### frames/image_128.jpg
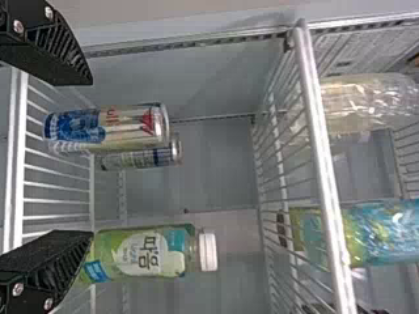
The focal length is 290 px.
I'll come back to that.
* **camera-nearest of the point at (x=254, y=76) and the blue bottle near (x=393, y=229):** the blue bottle near (x=393, y=229)
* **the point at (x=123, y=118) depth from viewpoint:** 30.2 centimetres
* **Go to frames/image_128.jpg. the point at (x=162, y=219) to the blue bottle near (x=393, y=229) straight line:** 40.2 centimetres
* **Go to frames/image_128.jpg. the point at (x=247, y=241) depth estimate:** 56.3 centimetres
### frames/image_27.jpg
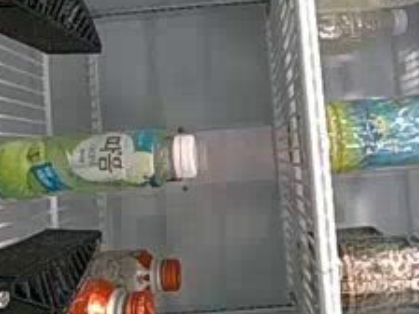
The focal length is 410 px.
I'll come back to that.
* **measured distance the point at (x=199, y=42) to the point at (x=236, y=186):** 23.5 centimetres
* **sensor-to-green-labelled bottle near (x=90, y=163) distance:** 35.8 centimetres
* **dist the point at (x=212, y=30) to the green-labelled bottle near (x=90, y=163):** 36.2 centimetres
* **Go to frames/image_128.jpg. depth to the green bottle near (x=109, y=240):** 30.4 centimetres
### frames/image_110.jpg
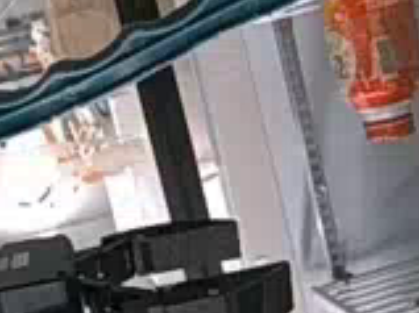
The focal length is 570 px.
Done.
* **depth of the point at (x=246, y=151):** 62.0 centimetres
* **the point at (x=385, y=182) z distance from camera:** 64.2 centimetres
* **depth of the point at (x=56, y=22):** 64.5 centimetres
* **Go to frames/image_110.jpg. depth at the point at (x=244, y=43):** 60.8 centimetres
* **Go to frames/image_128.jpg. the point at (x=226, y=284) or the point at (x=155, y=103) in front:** the point at (x=155, y=103)
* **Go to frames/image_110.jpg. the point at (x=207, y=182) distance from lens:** 64.7 centimetres
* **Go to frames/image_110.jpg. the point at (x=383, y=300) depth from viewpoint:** 58.7 centimetres
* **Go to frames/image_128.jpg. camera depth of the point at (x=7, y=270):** 11.0 centimetres
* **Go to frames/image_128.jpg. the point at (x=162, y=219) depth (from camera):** 57.5 centimetres
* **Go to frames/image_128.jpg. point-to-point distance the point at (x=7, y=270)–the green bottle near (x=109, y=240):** 20.0 centimetres
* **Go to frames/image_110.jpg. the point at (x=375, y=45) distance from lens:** 48.7 centimetres
